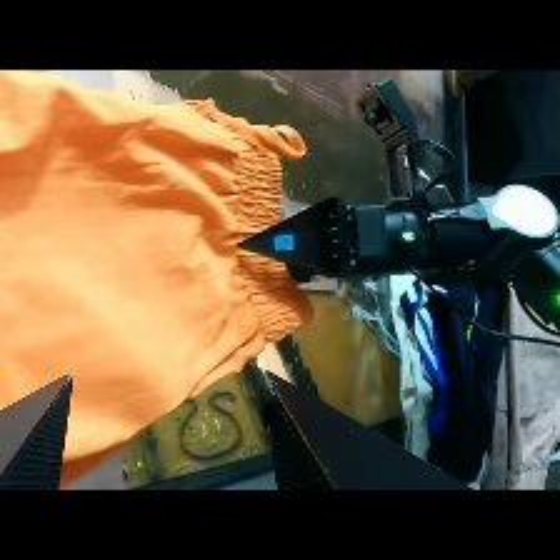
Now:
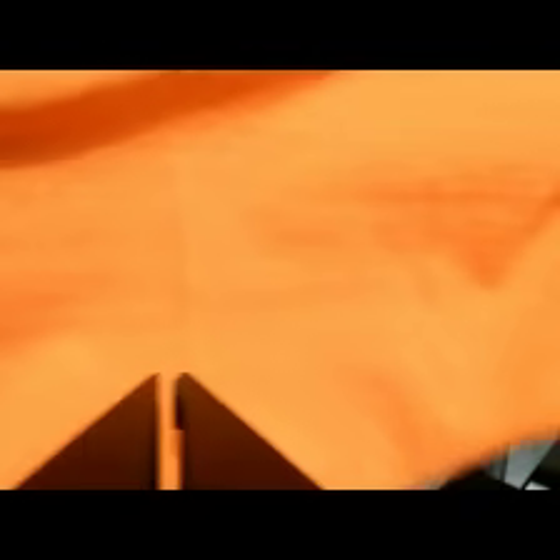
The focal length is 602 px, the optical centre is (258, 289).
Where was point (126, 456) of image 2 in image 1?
on the gripper
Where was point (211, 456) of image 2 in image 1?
on the gripper
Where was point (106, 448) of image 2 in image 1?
on the gripper
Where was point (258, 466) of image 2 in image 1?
on the gripper
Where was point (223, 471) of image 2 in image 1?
on the gripper
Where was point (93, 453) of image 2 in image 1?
on the gripper
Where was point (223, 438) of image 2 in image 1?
on the gripper
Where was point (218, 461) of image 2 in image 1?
on the gripper
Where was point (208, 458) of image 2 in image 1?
on the gripper
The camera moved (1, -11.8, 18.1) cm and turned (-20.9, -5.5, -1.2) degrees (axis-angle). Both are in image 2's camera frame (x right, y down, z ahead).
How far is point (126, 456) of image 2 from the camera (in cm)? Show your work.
Same point in image 1: it moves with the camera, so can't triangulate
Depth: about 11.1 cm
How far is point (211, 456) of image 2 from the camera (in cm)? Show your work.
Same point in image 1: it moves with the camera, so can't triangulate
Depth: about 11.2 cm
